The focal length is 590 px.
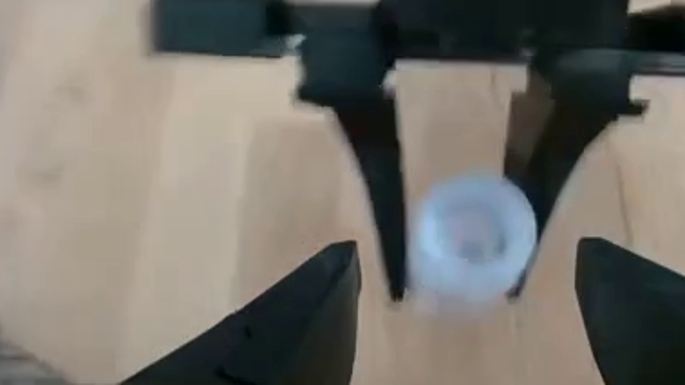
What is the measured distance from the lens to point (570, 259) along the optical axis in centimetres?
26.5

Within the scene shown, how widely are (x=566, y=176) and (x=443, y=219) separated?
0.149ft

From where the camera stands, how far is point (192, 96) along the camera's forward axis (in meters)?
0.320

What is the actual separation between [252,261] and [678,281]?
22.3cm

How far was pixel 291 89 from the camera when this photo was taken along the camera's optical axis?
31.5 cm

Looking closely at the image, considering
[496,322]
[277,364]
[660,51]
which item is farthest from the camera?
[496,322]

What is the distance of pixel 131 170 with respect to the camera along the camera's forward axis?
1.008 feet

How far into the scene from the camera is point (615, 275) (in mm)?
85

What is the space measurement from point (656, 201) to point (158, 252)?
241 mm

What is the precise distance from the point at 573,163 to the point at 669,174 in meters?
0.140

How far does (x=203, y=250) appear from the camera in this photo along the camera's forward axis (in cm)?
28.8

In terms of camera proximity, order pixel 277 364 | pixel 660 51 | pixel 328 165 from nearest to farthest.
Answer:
pixel 277 364, pixel 660 51, pixel 328 165

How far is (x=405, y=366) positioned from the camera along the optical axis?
258mm

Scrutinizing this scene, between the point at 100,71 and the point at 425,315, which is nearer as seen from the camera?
the point at 425,315

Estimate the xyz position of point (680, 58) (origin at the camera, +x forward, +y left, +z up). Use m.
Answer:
(0.152, -0.095, 0.037)

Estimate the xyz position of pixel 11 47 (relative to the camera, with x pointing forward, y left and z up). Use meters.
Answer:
(0.343, 0.181, 0.081)

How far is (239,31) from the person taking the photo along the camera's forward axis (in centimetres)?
16.4

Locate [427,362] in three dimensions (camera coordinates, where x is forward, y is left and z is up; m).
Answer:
(0.257, -0.038, -0.074)

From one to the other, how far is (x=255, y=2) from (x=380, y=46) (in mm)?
36

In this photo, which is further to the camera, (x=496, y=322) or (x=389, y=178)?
(x=496, y=322)

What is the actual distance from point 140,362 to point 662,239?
0.244 metres

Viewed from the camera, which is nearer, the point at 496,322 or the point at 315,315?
the point at 315,315

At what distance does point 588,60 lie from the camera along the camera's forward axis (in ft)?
0.509
